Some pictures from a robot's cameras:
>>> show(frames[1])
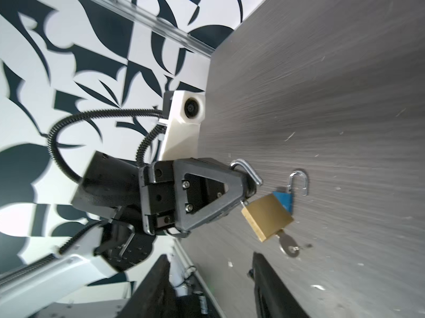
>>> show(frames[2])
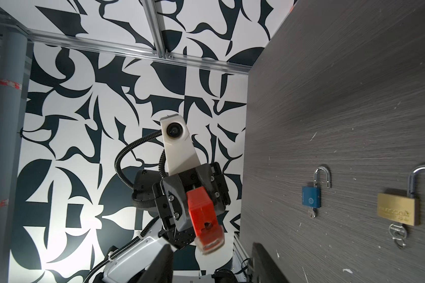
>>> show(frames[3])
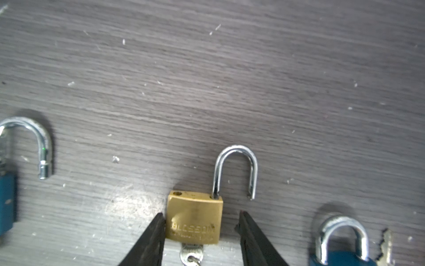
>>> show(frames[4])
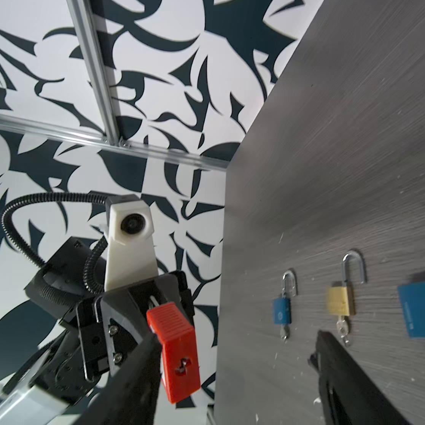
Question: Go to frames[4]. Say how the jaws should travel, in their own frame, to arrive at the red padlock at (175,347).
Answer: 3.6 cm left, 5.2 cm down and 3.6 cm forward from the fingertips.

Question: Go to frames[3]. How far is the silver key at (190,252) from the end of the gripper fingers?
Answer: I'd put it at 2.3 cm.

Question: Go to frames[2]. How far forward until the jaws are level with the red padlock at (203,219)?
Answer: 4.0 cm or so.

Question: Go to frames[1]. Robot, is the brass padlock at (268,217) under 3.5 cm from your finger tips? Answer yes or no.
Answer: No.

